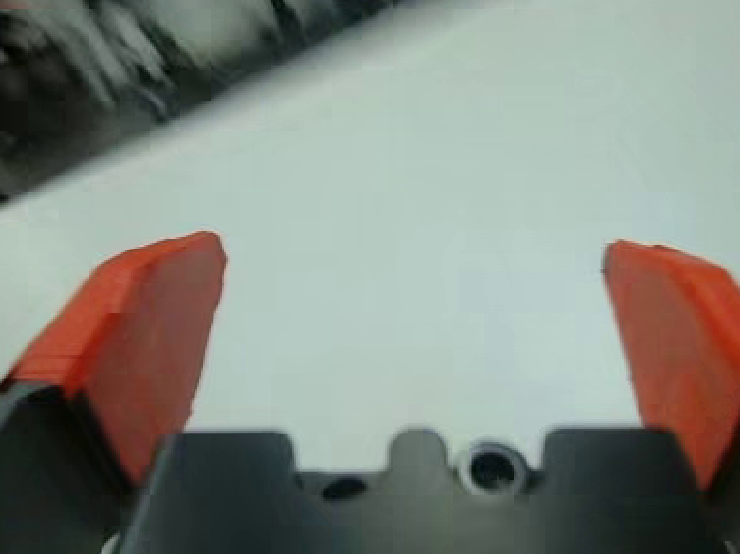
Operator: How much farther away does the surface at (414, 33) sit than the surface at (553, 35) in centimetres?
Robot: 14 cm.
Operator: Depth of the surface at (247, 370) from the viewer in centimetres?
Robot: 28 cm.
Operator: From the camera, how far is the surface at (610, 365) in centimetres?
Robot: 22 cm.
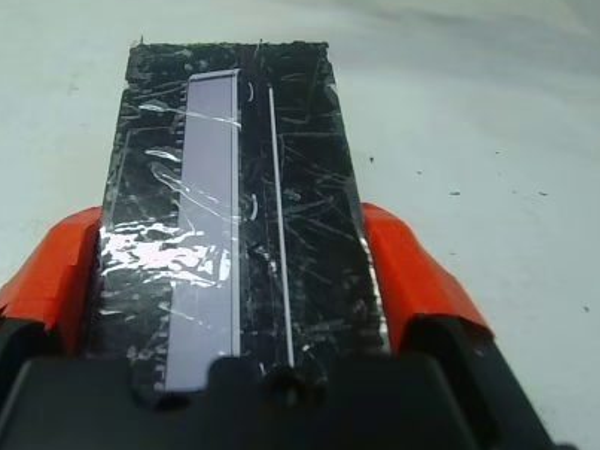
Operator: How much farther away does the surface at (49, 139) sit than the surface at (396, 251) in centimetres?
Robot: 4 cm.
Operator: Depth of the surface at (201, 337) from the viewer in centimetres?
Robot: 9 cm.
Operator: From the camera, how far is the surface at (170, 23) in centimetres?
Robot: 21 cm.
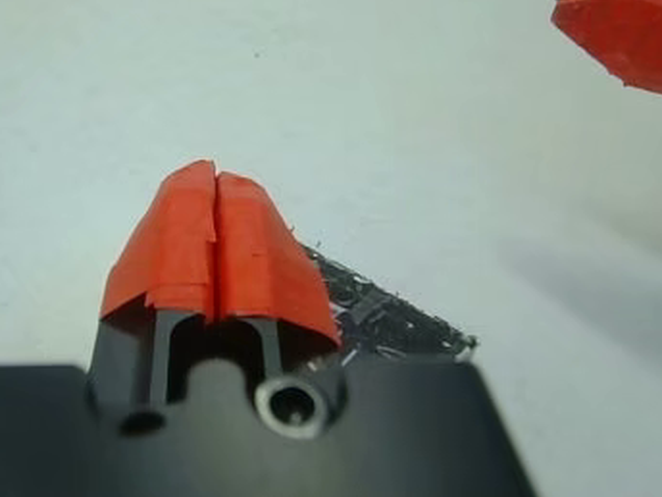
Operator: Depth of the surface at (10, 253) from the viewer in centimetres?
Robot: 17 cm.
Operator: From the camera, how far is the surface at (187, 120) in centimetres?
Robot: 26 cm.
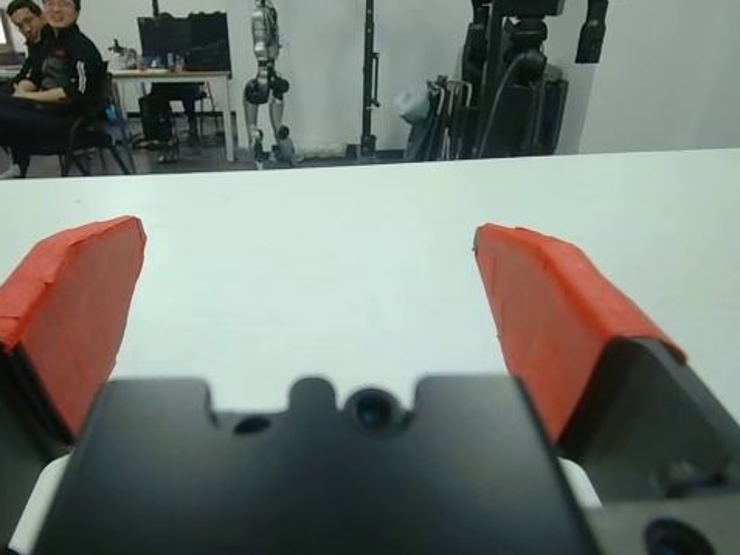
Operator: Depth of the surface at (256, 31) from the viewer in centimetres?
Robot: 352 cm.
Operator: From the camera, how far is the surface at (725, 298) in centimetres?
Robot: 35 cm.
